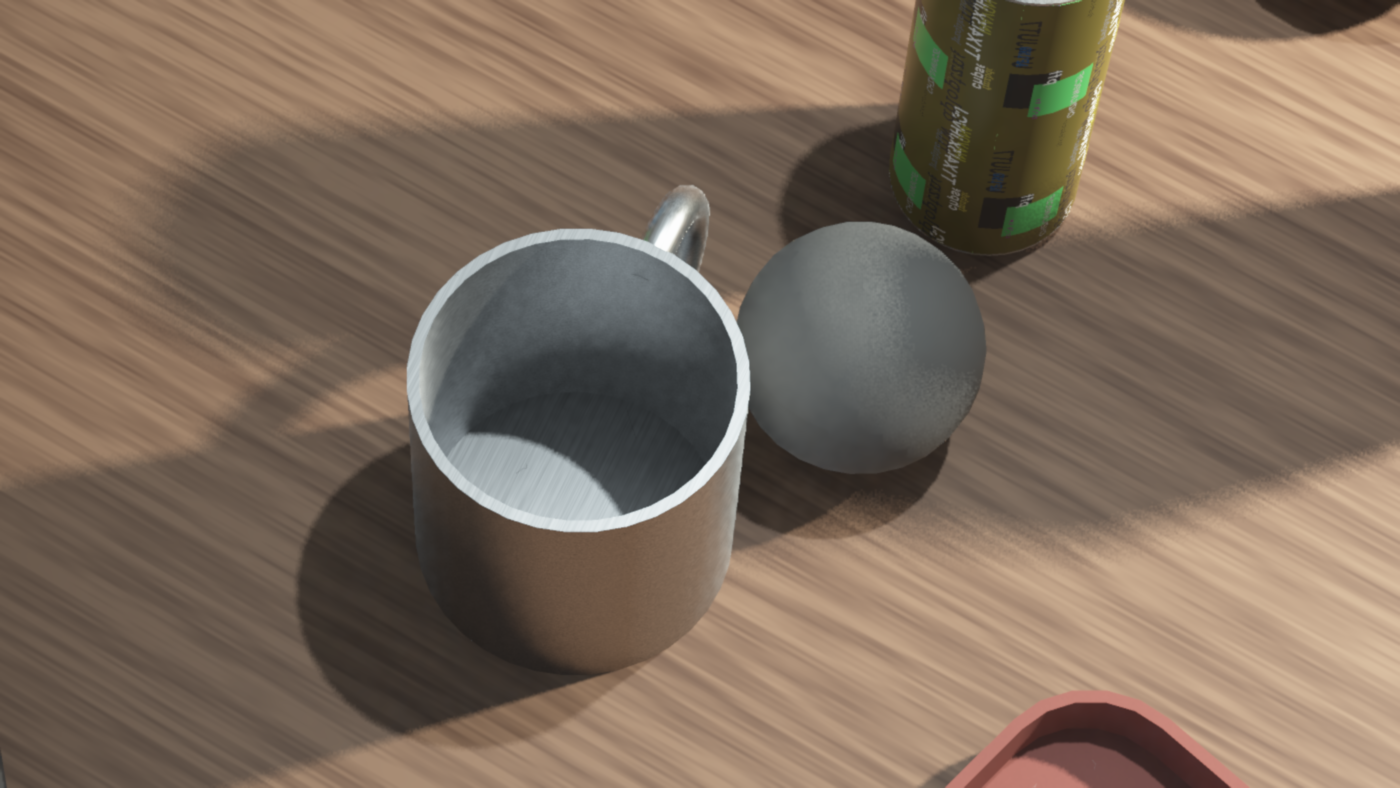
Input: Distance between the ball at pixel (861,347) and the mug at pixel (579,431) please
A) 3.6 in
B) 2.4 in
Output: A) 3.6 in
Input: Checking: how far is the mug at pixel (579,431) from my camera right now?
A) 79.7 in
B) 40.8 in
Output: B) 40.8 in
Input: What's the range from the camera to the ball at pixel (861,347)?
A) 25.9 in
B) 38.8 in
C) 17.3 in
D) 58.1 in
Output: B) 38.8 in
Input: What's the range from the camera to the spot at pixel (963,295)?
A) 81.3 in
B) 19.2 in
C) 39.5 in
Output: C) 39.5 in
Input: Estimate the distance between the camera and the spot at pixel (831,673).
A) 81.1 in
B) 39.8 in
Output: B) 39.8 in
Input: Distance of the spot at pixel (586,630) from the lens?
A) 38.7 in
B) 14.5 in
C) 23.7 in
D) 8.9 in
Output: A) 38.7 in
